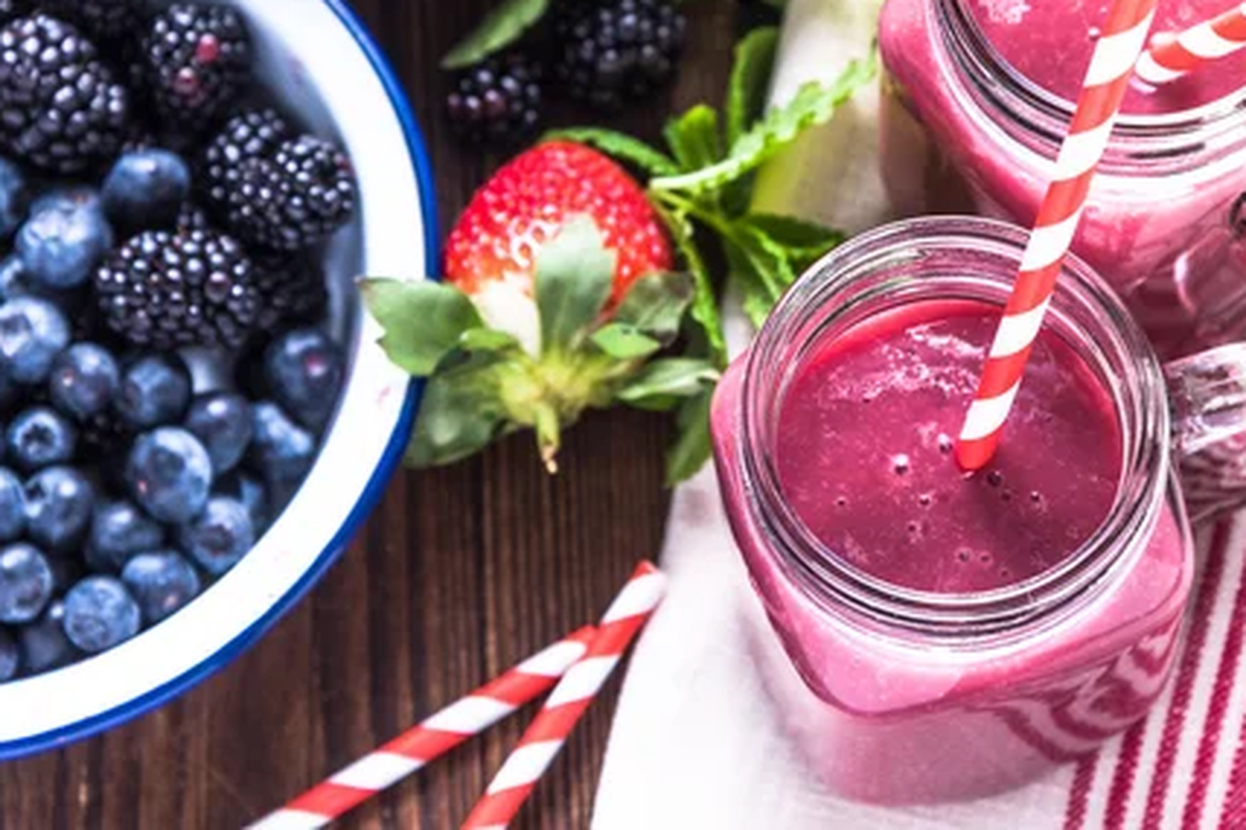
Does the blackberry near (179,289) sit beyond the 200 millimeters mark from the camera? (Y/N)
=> Y
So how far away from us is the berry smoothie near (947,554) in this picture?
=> 533 millimeters
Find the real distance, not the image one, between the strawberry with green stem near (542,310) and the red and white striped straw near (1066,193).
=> 124 millimeters
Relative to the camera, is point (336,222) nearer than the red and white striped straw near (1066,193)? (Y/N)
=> N
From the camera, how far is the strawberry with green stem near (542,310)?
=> 588 millimeters
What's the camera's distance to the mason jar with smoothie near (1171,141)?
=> 530 millimeters
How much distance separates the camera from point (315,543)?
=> 584 millimeters
